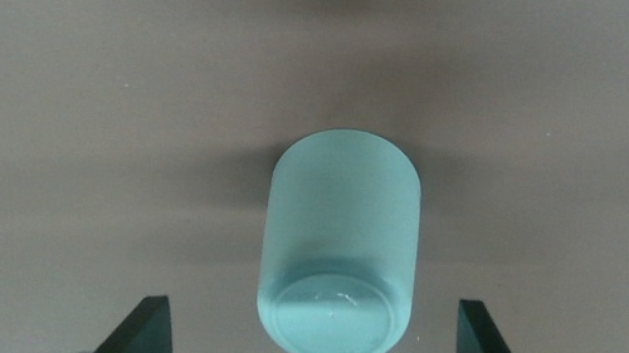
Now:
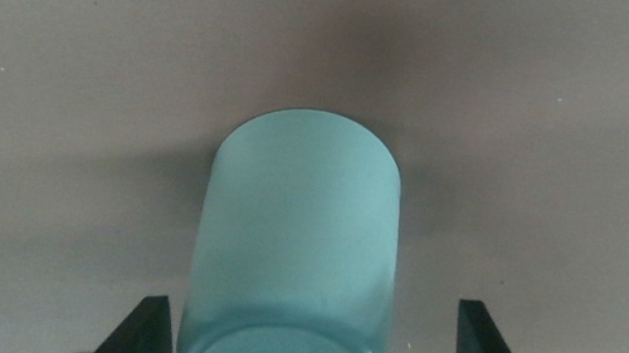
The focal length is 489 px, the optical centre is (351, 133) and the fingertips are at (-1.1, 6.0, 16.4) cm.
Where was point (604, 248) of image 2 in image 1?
[590, 256]
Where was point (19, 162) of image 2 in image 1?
[123, 161]
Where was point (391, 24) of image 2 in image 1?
[420, 63]
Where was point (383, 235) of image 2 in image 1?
[409, 225]
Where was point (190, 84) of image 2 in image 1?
[261, 107]
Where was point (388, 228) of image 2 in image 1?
[413, 221]
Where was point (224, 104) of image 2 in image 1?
[284, 123]
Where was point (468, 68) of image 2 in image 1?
[480, 100]
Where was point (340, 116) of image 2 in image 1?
[377, 136]
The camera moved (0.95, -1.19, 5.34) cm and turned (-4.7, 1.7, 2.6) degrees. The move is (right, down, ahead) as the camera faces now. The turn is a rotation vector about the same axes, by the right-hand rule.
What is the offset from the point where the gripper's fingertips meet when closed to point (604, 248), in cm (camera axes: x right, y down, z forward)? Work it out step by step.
In image 1: (590, 256)
Lens distortion: small
Without the rotation = (590, 256) rotated by (4.7, -1.7, -2.6) degrees = (573, 202)
Parallax in y = 202 - 248 = -46 px
Pixels from centre = 202 - 133 = 69 px
Depth = (focal length * move down - pixels from centre * move ahead) / parallax = (489 * (-1.19) - 69 * 5.34) / (-46) = (-581.91 - 368.46) / (-46) = -950.37 / (-46) = 20.7 cm
Right of the camera = (x - centre x) * depth / focal length = (604 - 351) * 20.7 / 489 = 10.7 cm
Down from the camera = (y - centre y) * depth / focal length = (248 - 133) * 20.7 / 489 = 4.9 cm
From the fingertips = (right, down, depth) - fingertips = (10.7, 4.9, 20.7) - (-1.1, 6.0, 16.4) = (11.8, -1.1, 4.3) cm
If I closed now, would that point be between the fingertips? no
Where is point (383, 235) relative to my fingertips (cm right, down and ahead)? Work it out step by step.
In image 1: (409, 225)
Lens distortion: small
Without the rotation = (409, 225) rotated by (4.7, -1.7, -2.6) degrees = (397, 181)
Parallax in y = 181 - 235 = -54 px
Pixels from centre = 181 - 133 = 48 px
Depth = (focal length * move down - pixels from centre * move ahead) / parallax = (489 * (-1.19) - 48 * 5.34) / (-54) = (-581.91 - 256.32) / (-54) = -838.23 / (-54) = 15.5 cm
Right of the camera = (x - centre x) * depth / focal length = (383 - 351) * 15.5 / 489 = 1.0 cm
Down from the camera = (y - centre y) * depth / focal length = (235 - 133) * 15.5 / 489 = 3.2 cm
From the fingertips = (right, down, depth) - fingertips = (1.0, 3.2, 15.5) - (-1.1, 6.0, 16.4) = (2.1, -2.8, -0.9) cm
If I closed now, would that point be between the fingertips? no
